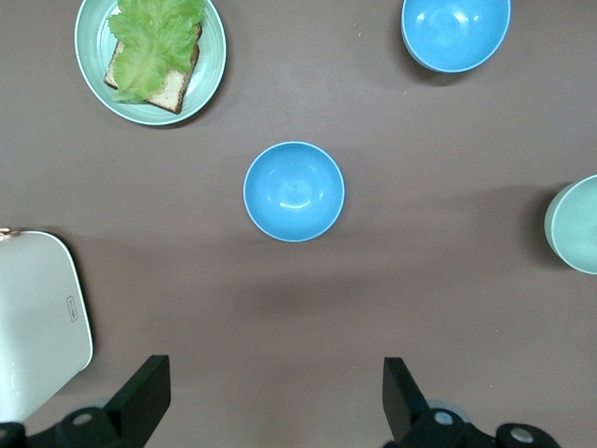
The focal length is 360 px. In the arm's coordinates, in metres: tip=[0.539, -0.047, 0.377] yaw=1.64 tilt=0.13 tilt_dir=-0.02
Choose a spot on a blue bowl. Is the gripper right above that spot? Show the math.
Blue bowl: at (293, 191)
Where the gripper would land: (296, 217)
Gap right in the picture ≈ -0.004 m
Gap up in the picture ≈ 0.036 m
Picture right, in the arm's axes = (cos(yaw), sin(yaw)) = (cos(1.64), sin(1.64)) = (-0.069, 0.998)
Picture up, in the arm's axes = (-sin(yaw), cos(yaw)) = (-0.998, -0.069)
Move = gap right * picture right + gap up * picture up = -0.004 * (-0.069, 0.998) + 0.036 * (-0.998, -0.069) = (-0.036, -0.006) m
Target = tip + move = (0.539, -0.047) + (-0.036, -0.006) = (0.503, -0.053) m
Distance to move = sqrt((-0.036)^2 + (-0.006)^2) = 0.036 m
Lined up (within 0.02 m)? 0.036 >= 0.02, so no
